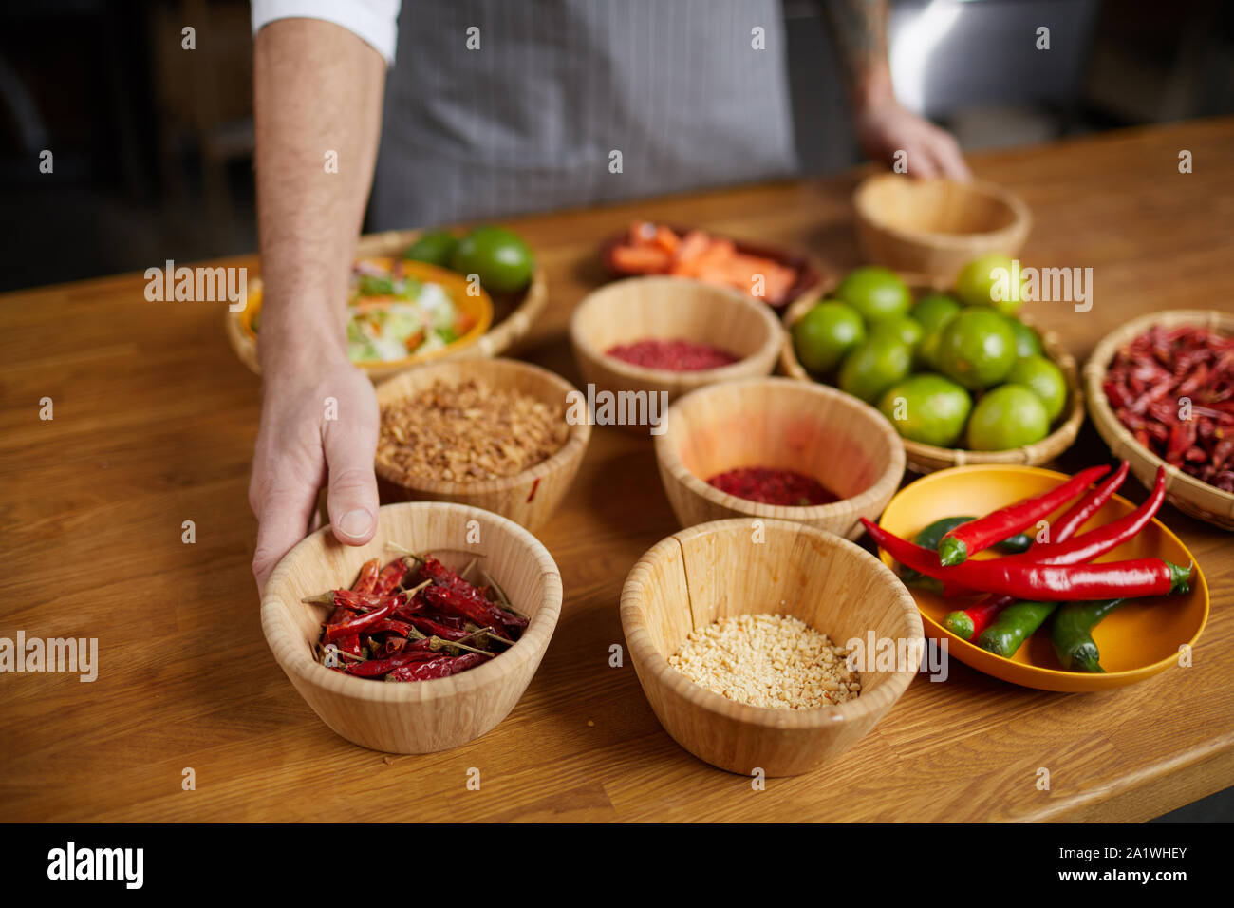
How far is the orange bowl @ (1036, 660) from the bamboo basket of lime @ (941, 365)? I need it in centimeters. Just the number. Answer: 19.5
How far is the red chili pepper @ (1041, 575) from the bowl of dried red chili @ (439, 674)? I need it in centimeters. Just the number. Answer: 29.1
What's the minimum gripper opening that fits around the red chili pepper @ (1041, 575)? I need it in centimeters. Just the number. Answer: 1.7
What's the overall length of the orange bowl @ (1036, 660)? I need it in centimeters. Just the number. Answer: 16.5
What does the red chili pepper @ (1041, 575) measure lengthwise? I need it in centimeters. Just the number. Answer: 15.5
To pick up the bowl of dried red chili @ (439, 674), how wide is it across? I need it in centimeters. Just the number. Answer: 13.3
